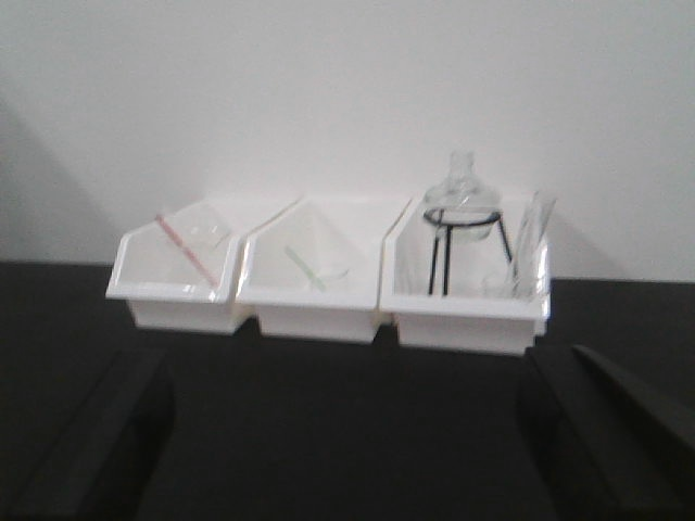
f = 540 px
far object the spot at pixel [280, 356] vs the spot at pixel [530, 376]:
The spot at pixel [280, 356]
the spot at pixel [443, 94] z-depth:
662 millimeters
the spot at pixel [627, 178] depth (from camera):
634 millimeters
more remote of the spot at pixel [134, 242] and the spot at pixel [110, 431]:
The spot at pixel [134, 242]
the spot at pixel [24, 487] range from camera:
74 millimeters
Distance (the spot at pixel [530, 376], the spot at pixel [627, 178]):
614 millimeters
